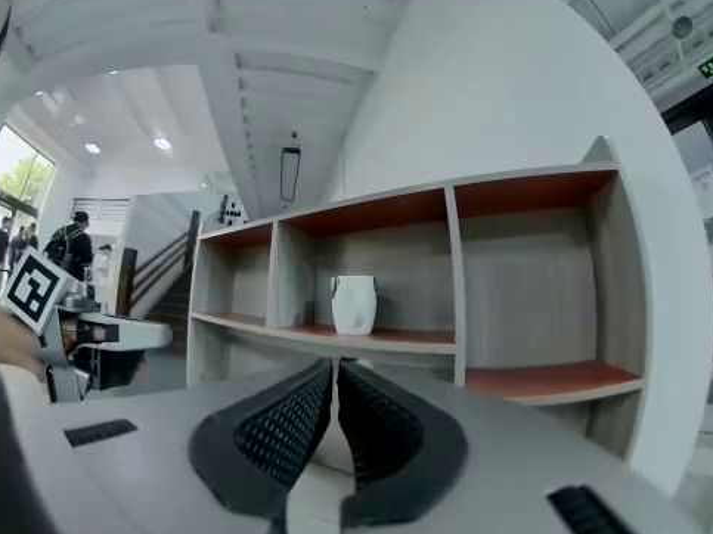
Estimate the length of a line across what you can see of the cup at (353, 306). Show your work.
Physical size ≈ 7.2 cm
Edge pixels: (331, 306), (375, 306)
Size in pixels = 375 - 331 = 44 px
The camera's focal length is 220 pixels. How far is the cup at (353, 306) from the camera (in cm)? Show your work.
Depth = focal length * physical size / size in pixels = 220 * 7.2 / 44 = 36.0 cm
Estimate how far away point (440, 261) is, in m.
0.390
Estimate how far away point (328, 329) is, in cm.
40.2
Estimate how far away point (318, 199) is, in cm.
373.9
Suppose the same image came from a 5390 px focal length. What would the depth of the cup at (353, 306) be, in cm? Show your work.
Depth = focal length * physical size / size in pixels = 5390 * 7.2 / 44 = 882.0 cm
